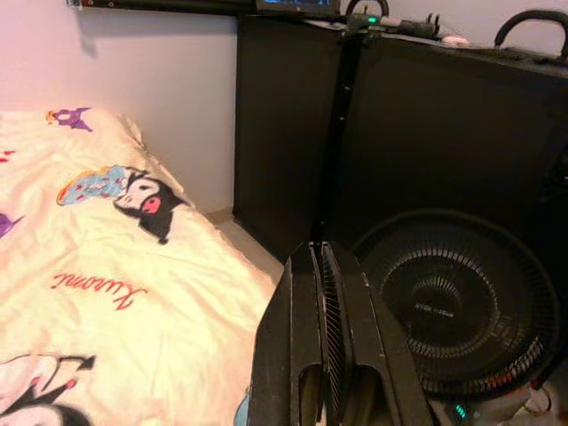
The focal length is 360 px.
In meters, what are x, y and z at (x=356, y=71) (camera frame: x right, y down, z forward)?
(0.169, -0.325, 0.858)

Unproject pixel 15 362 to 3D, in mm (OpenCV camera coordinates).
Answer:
(-300, 172, 397)

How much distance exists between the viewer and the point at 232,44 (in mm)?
1123

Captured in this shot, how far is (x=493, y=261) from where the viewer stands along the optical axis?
57.4 centimetres

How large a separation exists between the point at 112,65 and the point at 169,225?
1.929 feet

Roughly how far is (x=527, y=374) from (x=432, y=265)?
22.0 cm

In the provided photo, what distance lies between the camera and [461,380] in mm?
625

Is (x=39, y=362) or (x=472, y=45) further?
(x=472, y=45)

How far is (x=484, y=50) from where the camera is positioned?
76.3cm

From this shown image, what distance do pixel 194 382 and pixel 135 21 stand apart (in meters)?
0.91

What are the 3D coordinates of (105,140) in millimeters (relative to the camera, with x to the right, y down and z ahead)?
(-424, -157, 840)

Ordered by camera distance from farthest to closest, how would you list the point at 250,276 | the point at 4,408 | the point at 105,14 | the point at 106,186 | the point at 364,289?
1. the point at 105,14
2. the point at 106,186
3. the point at 250,276
4. the point at 4,408
5. the point at 364,289

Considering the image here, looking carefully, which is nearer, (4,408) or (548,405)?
(4,408)

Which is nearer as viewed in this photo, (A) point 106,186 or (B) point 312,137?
(A) point 106,186

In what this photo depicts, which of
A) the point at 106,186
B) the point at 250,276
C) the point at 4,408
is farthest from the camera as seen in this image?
the point at 106,186

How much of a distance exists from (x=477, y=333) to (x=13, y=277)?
0.73 metres

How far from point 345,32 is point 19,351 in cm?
82.7

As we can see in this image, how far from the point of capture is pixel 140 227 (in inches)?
24.44

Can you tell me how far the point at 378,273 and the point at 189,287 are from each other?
0.33 metres

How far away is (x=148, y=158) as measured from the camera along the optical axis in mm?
842

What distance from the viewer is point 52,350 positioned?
1.372 ft

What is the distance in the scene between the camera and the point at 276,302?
82 millimetres

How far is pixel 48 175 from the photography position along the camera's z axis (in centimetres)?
72.4
